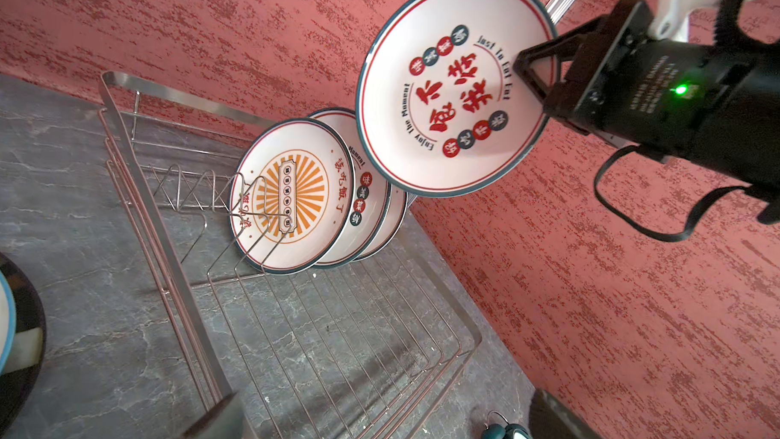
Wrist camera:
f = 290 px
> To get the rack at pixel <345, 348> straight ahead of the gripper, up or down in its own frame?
down
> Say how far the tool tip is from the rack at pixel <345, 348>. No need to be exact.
301 millimeters
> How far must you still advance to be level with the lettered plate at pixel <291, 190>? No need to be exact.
291 millimeters
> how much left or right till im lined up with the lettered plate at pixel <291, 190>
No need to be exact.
left by 114 millimeters
